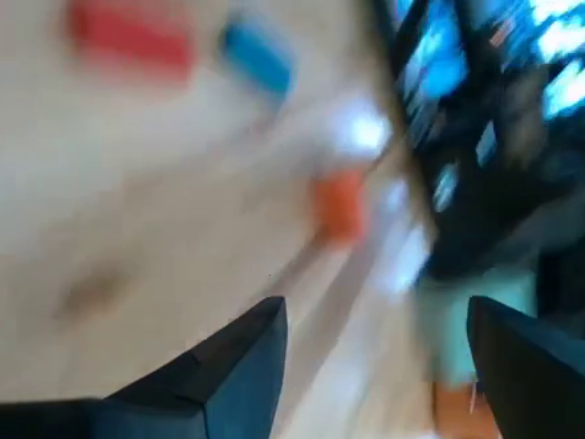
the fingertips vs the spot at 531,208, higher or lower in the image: lower
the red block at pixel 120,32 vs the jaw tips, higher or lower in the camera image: higher
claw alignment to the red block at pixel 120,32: left: 12.2 centimetres, up: 7.8 centimetres
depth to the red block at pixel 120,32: 21.3 centimetres
